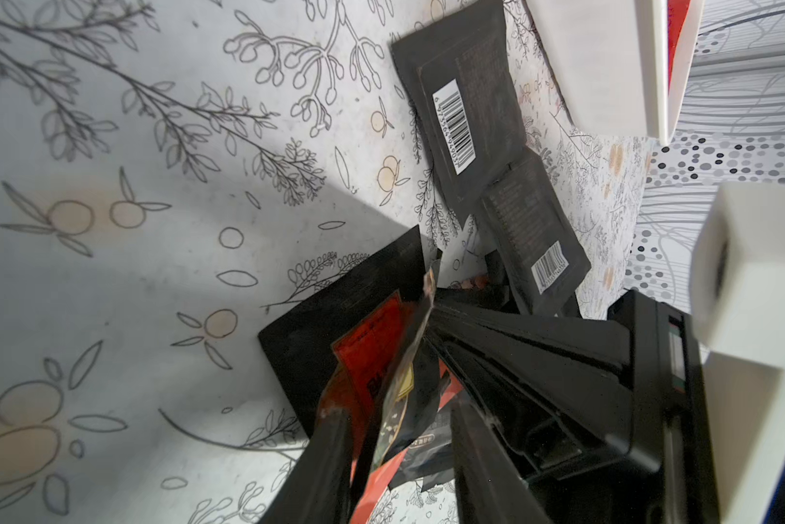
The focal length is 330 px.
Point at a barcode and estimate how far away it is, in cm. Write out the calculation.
Location: (447, 98)
Edges: (444, 86), (464, 167)
Span in the image = √((464 - 444)² + (167 - 86)²) = 83 px
Real span ≈ 3.5 cm
Distance from the camera = focal length · real span / span in the image = 330 · 3.5 / 83 = 13.9 cm
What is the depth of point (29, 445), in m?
0.07
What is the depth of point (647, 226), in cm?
67.7
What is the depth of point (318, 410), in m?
0.11
